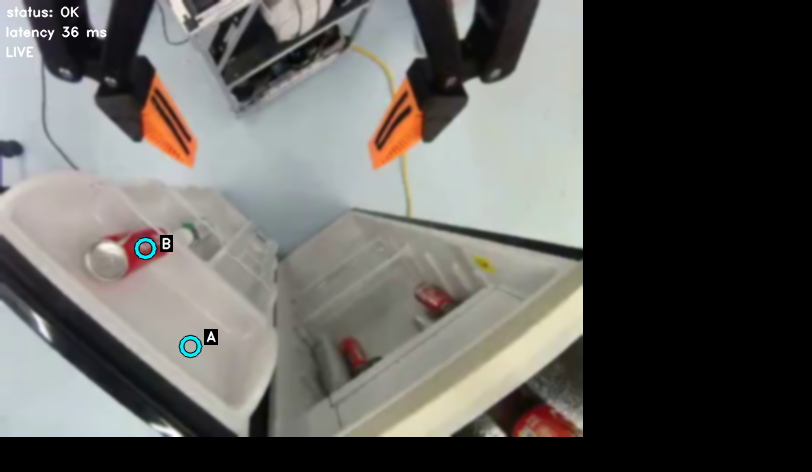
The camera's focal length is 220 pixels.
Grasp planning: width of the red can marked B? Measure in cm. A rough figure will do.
Roughly 5 cm
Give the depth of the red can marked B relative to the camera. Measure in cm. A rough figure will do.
Roughly 29 cm
